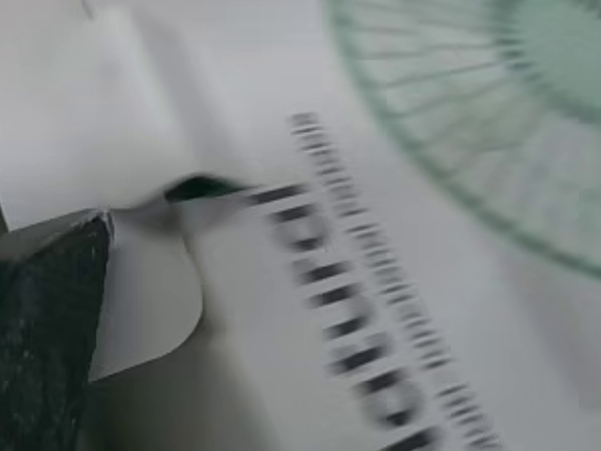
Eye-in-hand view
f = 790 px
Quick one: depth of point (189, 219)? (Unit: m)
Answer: 0.11 meters.
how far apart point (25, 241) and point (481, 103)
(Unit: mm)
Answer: 92 millimeters.
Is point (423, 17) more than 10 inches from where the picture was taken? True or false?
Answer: False.
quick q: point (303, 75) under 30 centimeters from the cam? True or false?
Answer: True.
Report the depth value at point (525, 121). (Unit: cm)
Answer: 15 centimeters.
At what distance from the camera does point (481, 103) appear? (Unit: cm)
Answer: 14 centimeters.
